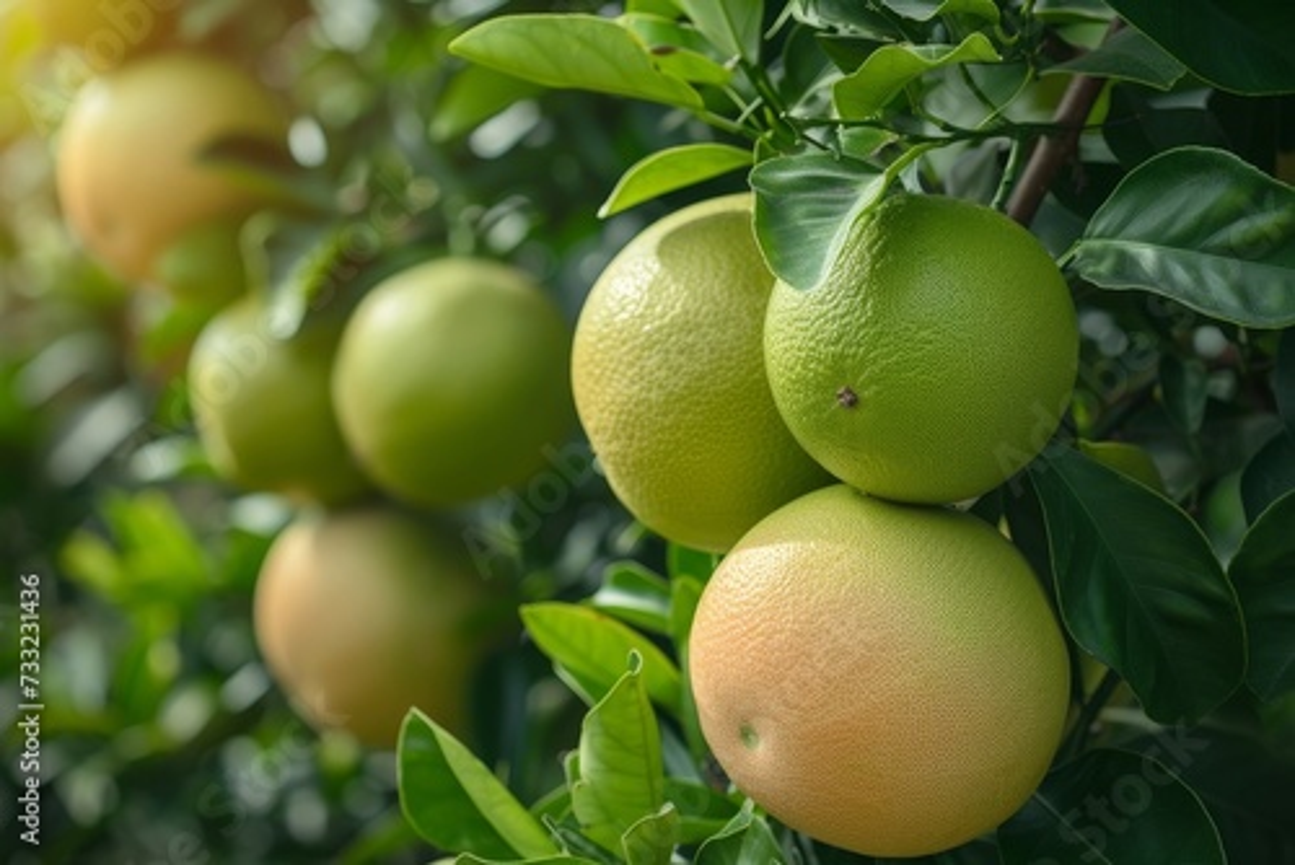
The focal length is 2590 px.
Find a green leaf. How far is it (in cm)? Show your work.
Location: (1140, 586)
Opposite edges: (1050, 446), (1216, 705)
Size in pixels = √((1216 - 1050)² + (705 - 446)²) = 308 px
Physical size ≈ 9.2 cm
Depth = focal length × physical size / size in pixels = 2590 × 9.2 / 308 = 77.4 cm
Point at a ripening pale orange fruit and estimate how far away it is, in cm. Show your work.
Location: (879, 672)
Opposite edges: (713, 576), (1047, 767)
Size in pixels = √((1047 - 713)² + (767 - 576)²) = 385 px
Physical size ≈ 11.1 cm
Depth = focal length × physical size / size in pixels = 2590 × 11.1 / 385 = 74.7 cm
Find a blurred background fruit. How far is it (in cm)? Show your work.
Location: (376, 620)
Opposite edges: (262, 573), (480, 664)
Size in pixels = √((480 - 262)² + (664 - 573)²) = 236 px
Physical size ≈ 11.3 cm
Depth = focal length × physical size / size in pixels = 2590 × 11.3 / 236 = 124.0 cm
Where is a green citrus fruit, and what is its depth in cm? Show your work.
Location: (687, 379)
Opposite edges: (669, 216), (705, 547)
Size in pixels = √((705 - 669)² + (547 - 216)²) = 333 px
Physical size ≈ 10.4 cm
Depth = focal length × physical size / size in pixels = 2590 × 10.4 / 333 = 80.9 cm
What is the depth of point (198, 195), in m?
1.304
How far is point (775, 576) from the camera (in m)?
0.756
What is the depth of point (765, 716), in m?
0.753
